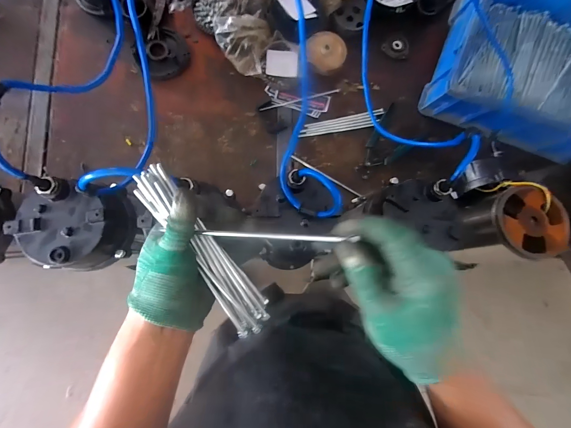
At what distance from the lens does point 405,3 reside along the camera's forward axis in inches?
26.58

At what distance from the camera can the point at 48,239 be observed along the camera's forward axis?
0.346 m

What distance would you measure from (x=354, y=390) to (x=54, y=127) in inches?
28.84

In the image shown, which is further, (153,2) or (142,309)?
(153,2)

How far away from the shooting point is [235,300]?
295 mm

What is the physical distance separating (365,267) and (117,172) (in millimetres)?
269

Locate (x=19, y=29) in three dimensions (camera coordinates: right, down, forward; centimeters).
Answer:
(-59.5, -41.2, 63.3)

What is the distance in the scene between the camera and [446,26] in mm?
670

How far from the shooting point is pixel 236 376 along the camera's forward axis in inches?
10.73

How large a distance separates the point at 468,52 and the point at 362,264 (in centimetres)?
53.5

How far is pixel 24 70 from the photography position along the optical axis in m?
0.646

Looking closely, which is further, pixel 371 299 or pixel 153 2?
pixel 153 2

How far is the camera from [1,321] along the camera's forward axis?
1.312 m

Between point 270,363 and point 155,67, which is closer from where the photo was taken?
point 270,363

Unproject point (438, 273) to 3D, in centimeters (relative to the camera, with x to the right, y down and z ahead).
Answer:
(11.1, 4.3, 20.4)

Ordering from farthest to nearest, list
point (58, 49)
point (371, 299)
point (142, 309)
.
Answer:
point (58, 49) > point (142, 309) > point (371, 299)

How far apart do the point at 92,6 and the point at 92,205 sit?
523mm

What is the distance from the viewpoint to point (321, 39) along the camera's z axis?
631 millimetres

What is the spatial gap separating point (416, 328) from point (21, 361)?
180.9cm

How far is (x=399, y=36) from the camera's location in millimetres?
681

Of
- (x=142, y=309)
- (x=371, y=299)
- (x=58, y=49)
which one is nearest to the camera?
(x=371, y=299)

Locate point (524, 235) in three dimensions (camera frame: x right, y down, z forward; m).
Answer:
(0.378, 0.033, 0.446)

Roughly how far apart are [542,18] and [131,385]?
96.4 centimetres
